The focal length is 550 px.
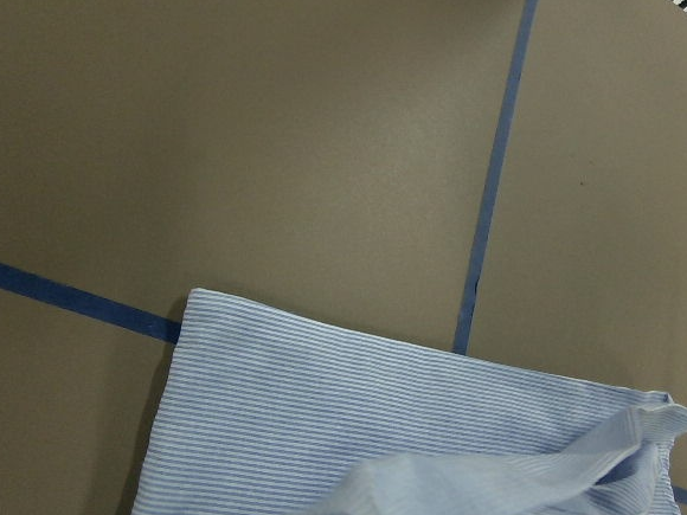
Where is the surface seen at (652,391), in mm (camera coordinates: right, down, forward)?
(203, 88, 359)

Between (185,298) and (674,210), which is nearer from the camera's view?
(185,298)

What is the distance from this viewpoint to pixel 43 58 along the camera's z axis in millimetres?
259

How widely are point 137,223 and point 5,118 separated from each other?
7.2cm

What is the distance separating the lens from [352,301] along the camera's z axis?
29.8 centimetres

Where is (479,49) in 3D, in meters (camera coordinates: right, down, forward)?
(0.091, -0.140, 0.371)

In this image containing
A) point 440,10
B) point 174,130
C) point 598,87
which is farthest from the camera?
point 598,87

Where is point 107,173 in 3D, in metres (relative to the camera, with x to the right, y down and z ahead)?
(-0.111, -0.039, 0.260)

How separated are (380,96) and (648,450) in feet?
0.876

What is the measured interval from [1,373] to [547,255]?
0.309m

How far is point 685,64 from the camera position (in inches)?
18.39

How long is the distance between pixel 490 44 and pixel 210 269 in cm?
24.8

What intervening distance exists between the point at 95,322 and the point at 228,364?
6.1 centimetres

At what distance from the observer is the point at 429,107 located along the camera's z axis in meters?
0.344

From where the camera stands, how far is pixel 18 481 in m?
0.222

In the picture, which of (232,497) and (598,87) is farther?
(598,87)

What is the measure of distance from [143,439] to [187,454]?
0.021 meters

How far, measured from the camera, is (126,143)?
267 millimetres

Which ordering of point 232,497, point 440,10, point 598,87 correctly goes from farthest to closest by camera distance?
point 598,87, point 440,10, point 232,497

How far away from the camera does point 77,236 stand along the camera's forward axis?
249 millimetres

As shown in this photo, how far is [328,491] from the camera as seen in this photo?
267 mm

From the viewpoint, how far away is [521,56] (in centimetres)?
38.6

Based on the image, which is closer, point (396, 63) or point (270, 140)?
point (270, 140)
